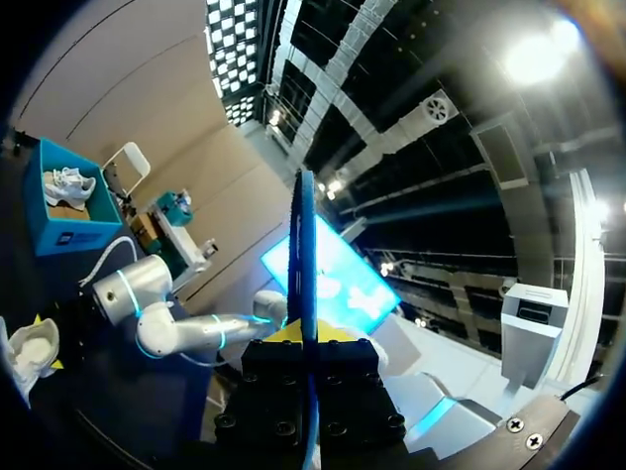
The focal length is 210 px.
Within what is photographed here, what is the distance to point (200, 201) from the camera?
2.148 meters

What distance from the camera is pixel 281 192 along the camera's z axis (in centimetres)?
232.0

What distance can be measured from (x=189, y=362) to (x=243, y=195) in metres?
1.929

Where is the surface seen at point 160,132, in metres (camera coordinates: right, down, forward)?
(-1.738, -1.188, 1.718)

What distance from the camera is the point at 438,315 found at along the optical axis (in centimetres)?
638.8

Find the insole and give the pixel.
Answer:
[306, 235]

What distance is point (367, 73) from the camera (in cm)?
330.4

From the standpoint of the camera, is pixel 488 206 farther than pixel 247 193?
Yes

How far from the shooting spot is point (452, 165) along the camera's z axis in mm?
3368

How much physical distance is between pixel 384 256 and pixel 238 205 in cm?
615.7

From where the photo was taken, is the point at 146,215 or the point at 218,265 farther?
the point at 218,265

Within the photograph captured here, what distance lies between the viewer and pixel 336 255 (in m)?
1.684

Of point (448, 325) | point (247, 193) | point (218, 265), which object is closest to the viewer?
point (218, 265)

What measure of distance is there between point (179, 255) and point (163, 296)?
5.274 ft

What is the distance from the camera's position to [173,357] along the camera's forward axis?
1.689 feet

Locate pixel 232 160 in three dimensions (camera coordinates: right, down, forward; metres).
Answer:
(-0.981, -0.915, 2.309)

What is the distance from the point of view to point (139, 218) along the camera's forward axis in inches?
54.28

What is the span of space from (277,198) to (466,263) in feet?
16.229
